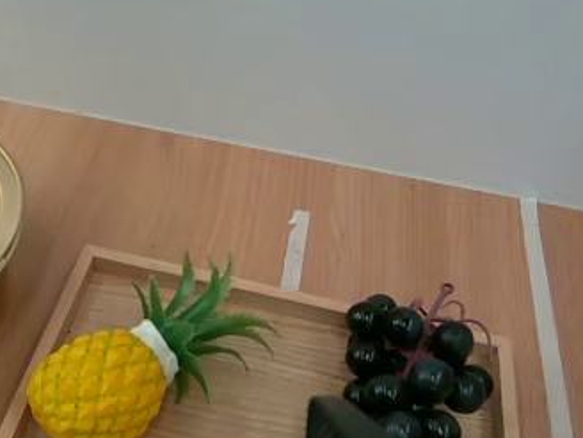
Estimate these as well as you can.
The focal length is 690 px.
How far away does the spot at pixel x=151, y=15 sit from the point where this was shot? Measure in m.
I'd estimate 0.468 meters.
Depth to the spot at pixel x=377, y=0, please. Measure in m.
Maybe 0.444 meters.
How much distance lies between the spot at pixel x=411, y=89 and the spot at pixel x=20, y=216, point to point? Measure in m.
That's roughly 0.274 meters.
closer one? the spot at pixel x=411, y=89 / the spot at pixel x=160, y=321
The closer one is the spot at pixel x=160, y=321.
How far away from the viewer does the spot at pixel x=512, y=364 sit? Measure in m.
Somewhere near 0.437 meters.
